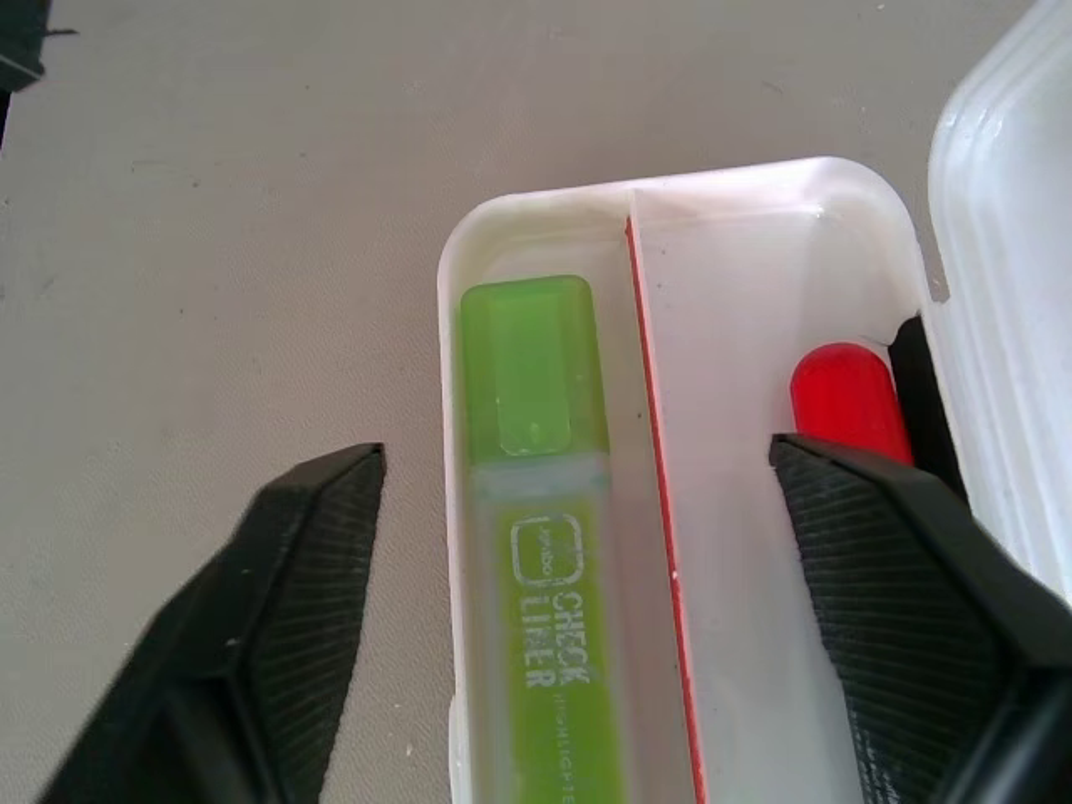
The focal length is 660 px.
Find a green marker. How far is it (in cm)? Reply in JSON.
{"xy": [548, 744], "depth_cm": 10.1}
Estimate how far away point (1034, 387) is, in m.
0.106
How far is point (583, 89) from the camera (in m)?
0.138
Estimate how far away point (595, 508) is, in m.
0.111
